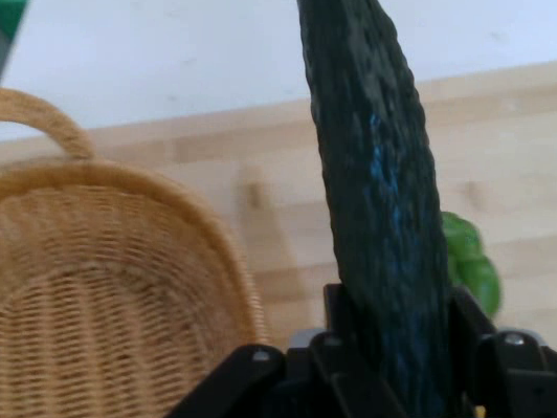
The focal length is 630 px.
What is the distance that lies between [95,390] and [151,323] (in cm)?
5.4

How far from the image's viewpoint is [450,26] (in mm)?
530

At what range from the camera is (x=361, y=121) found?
0.152m

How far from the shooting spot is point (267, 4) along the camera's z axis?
0.569 meters

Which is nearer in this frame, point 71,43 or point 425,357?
point 425,357

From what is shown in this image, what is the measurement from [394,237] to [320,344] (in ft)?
0.110

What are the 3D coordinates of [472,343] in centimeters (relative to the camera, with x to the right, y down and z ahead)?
(4.4, 3.0, 14.3)

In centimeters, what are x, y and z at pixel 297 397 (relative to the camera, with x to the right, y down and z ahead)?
(0.4, 4.0, 13.3)

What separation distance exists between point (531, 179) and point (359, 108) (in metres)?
0.338

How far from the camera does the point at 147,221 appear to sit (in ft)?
1.406

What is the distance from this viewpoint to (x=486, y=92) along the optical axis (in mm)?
490

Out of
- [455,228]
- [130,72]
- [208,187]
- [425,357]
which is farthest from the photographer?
[130,72]

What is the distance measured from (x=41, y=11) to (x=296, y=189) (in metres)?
0.323

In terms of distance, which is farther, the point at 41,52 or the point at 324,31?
the point at 41,52

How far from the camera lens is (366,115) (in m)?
0.152

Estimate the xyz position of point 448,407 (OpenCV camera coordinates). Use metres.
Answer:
(0.040, 0.047, 0.150)

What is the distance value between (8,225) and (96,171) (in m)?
0.078

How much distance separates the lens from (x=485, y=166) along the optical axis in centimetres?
46.0

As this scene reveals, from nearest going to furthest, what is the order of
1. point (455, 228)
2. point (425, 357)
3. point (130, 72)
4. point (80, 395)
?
point (425, 357)
point (455, 228)
point (80, 395)
point (130, 72)

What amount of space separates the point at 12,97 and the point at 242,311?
0.195 metres

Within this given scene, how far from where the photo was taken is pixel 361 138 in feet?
0.499

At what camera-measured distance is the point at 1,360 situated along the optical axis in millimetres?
426
